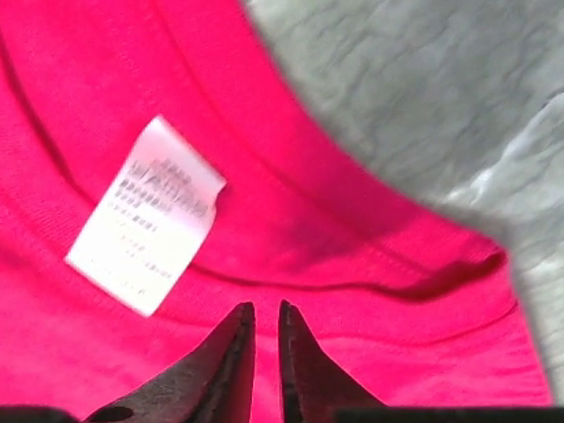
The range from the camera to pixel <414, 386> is 0.190 m.
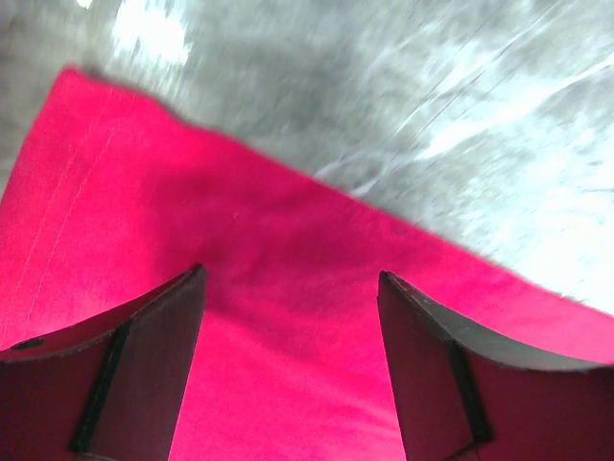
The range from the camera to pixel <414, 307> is 0.103 m.
